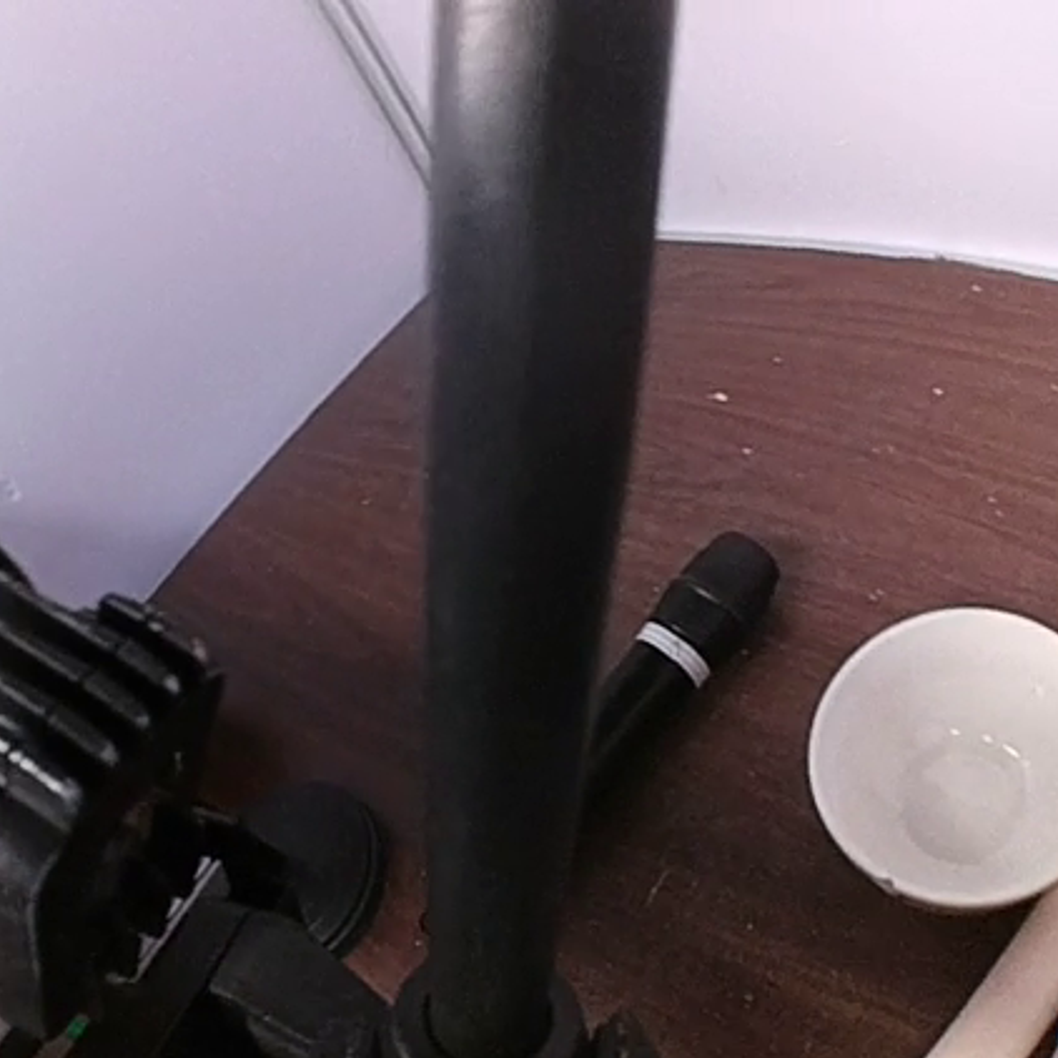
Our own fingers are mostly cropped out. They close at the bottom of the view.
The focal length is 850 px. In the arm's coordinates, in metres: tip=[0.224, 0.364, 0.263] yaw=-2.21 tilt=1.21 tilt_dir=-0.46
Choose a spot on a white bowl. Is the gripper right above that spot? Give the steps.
White bowl: pixel (968, 745)
Where the gripper would land: (485, 1051)
Error right in the image ≈ 0.109 m
Error up in the image ≈ 0.136 m
Image right, in the arm's axes = (cos(yaw), sin(yaw)) = (cos(-2.21), sin(-2.21)) = (-0.597, -0.803)
Image up, in the arm's axes = (-sin(yaw), cos(yaw)) = (0.803, -0.597)
Move = error right × image right + error up × image up = 0.109 × (-0.597, -0.803) + 0.136 × (0.803, -0.597) = (0.044, -0.169) m
New position = tip + move = (0.224, 0.364) + (0.044, -0.169) = (0.268, 0.195) m
Length of the move = √(0.044² + (-0.169)²) = 0.175 m
Lined up (within 0.02 m)? 0.175 ≥ 0.02, so no
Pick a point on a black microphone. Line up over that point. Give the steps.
Black microphone: pixel (713, 607)
Where the gripper would land: (485, 1051)
Error right in the image ≈ 0.021 m
Error up in the image ≈ 0.229 m
Image right, in the arm's axes = (cos(yaw), sin(yaw)) = (cos(-2.21), sin(-2.21)) = (-0.597, -0.803)
Image up, in the arm's axes = (-sin(yaw), cos(yaw)) = (0.803, -0.597)
Move = error right × image right + error up × image up = 0.021 × (-0.597, -0.803) + 0.229 × (0.803, -0.597) = (0.171, -0.154) m
New position = tip + move = (0.224, 0.364) + (0.171, -0.154) = (0.395, 0.210) m
Length of the move = √(0.171² + (-0.154)²) = 0.230 m
Already lined up (within 0.02 m)? 0.230 ≥ 0.02, so no
